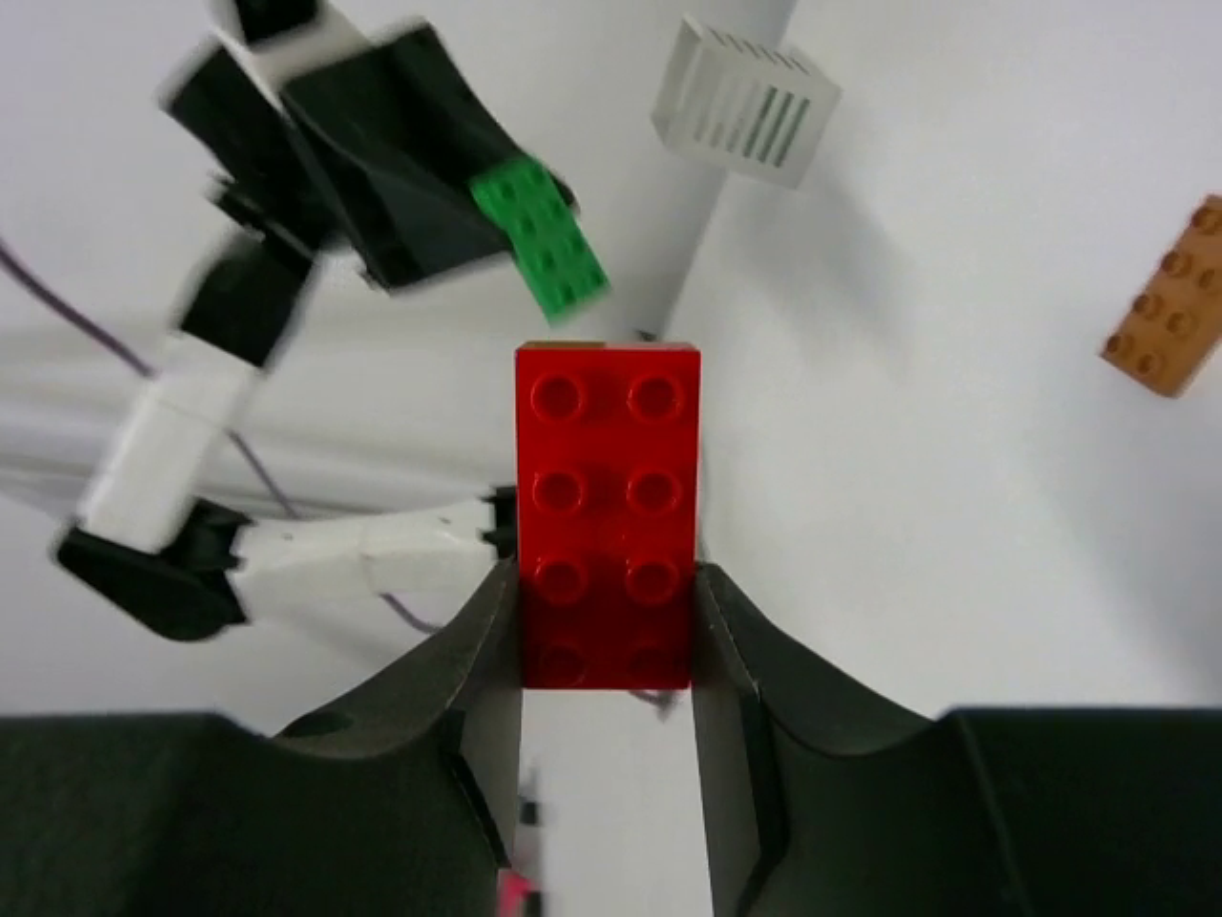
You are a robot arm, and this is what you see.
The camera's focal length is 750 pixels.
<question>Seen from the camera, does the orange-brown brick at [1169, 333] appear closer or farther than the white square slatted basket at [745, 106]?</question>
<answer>closer</answer>
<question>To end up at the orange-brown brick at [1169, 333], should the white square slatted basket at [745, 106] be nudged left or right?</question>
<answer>right</answer>
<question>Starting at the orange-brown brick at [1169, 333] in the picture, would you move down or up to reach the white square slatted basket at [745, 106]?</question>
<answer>up</answer>
